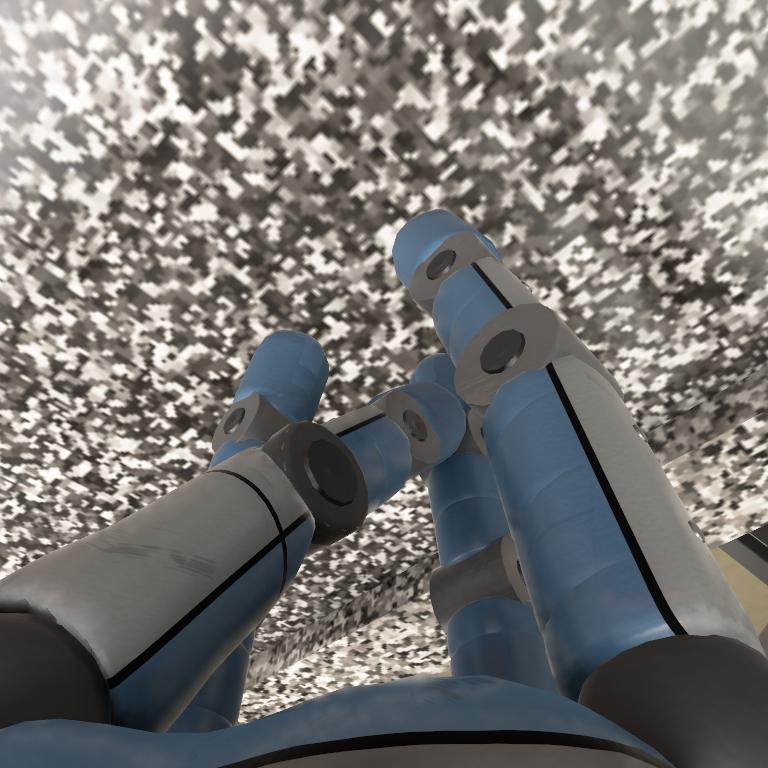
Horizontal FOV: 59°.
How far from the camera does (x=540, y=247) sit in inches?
9.46

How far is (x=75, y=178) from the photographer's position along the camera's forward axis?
0.222 metres

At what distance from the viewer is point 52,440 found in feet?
0.981

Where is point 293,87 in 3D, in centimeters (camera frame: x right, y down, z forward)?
(-2.7, -9.0, 20.4)

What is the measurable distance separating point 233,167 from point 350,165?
0.125 ft

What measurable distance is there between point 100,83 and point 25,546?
248mm

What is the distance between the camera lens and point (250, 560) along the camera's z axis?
0.063 metres

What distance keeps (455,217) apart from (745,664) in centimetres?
8.5

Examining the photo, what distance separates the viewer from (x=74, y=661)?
0.153 feet

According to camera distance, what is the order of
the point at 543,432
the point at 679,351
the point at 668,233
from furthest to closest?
the point at 679,351 > the point at 668,233 > the point at 543,432

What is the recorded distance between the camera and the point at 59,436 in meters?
0.298

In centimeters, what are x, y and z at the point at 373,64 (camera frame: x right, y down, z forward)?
(-0.3, -9.5, 20.0)

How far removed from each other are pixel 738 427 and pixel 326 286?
0.570 ft

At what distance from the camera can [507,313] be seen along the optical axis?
0.082m

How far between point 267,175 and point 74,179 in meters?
0.063

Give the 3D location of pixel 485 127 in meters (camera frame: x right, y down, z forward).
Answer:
(0.032, -0.081, 0.213)

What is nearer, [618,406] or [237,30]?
[618,406]

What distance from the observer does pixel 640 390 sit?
285mm

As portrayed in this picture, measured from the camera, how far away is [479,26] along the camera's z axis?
0.194m

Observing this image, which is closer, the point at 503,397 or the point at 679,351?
the point at 503,397

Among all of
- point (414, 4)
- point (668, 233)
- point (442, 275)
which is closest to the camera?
point (442, 275)

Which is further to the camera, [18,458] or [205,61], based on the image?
[18,458]

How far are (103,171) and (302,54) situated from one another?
7.6 centimetres
